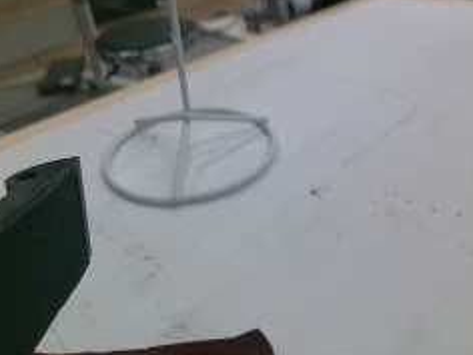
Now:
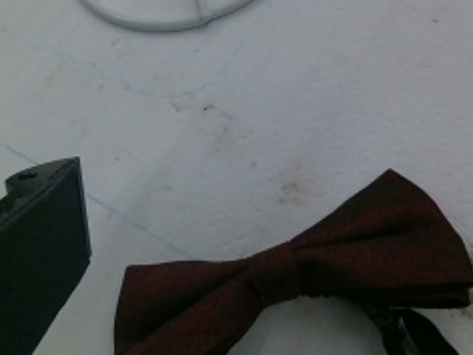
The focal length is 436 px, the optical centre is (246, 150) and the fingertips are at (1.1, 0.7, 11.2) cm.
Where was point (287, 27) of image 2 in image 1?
[230, 218]
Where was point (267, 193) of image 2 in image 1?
[159, 327]
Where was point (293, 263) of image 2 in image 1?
out of view
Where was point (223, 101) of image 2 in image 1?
[161, 256]
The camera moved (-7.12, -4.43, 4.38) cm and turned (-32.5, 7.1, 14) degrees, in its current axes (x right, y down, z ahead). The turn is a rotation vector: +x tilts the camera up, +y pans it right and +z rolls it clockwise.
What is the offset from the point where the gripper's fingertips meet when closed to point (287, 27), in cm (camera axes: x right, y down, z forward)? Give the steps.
Same point in image 1: (230, 218)
Lens distortion: small
Without the rotation = (230, 218) rotated by (32.5, -7.1, -14) degrees = (157, -30)
Parallax in x = 157 - 287 = -130 px
Pixels from centre = 157 - 246 = -89 px
Depth = (focal length * move right - pixels from centre * move ahead) / parallax = (436 * (-7.12) - (-89) * 4.38) / (-130) = (-3104.32 - (-389.82)) / (-130) = -2714.5 / (-130) = 20.9 cm
Right of the camera = (x - centre x) * depth / focal length = (287 - 246) * 20.9 / 436 = 2.0 cm
Down from the camera = (y - centre y) * depth / focal length = (27 - 150) * 20.9 / 436 = -5.9 cm
From the fingertips = (right, down, depth) - fingertips = (2.0, -5.9, 20.9) - (1.1, 0.7, 11.2) = (0.9, -6.6, 9.7) cm
Would closing now pinch that exact spot? no
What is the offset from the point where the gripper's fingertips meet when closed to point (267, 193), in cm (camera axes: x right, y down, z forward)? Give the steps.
Same point in image 1: (159, 327)
Lens distortion: small
Without the rotation = (159, 327) rotated by (32.5, -7.1, -14) degrees = (123, 95)
Parallax in x = 123 - 267 = -144 px
Pixels from centre = 123 - 246 = -123 px
Depth = (focal length * move right - pixels from centre * move ahead) / parallax = (436 * (-7.12) - (-123) * 4.38) / (-144) = (-3104.32 - (-538.74)) / (-144) = -2565.58 / (-144) = 17.8 cm
Right of the camera = (x - centre x) * depth / focal length = (267 - 246) * 17.8 / 436 = 0.9 cm
Down from the camera = (y - centre y) * depth / focal length = (193 - 150) * 17.8 / 436 = 1.8 cm
From the fingertips = (right, down, depth) - fingertips = (0.9, 1.8, 17.8) - (1.1, 0.7, 11.2) = (-0.2, 1.1, 6.6) cm
Would closing now pinch that exact spot? no
